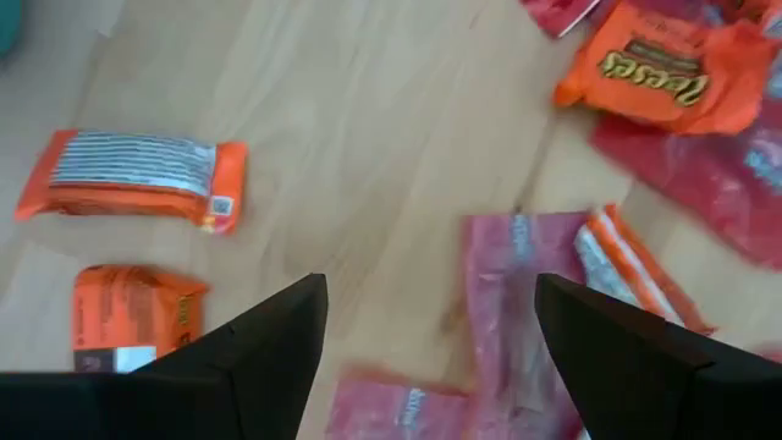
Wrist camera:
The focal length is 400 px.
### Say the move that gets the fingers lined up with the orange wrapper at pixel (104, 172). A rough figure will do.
Left 5 inches, then up 1 inch.

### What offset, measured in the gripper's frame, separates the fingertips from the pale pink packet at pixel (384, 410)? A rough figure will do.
Left 1 inch, then down 3 inches, then forward 2 inches.

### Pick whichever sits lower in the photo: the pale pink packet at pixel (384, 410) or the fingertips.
The pale pink packet at pixel (384, 410) is lower in the photo.

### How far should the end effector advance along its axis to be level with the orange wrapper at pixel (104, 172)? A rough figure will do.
2 inches.

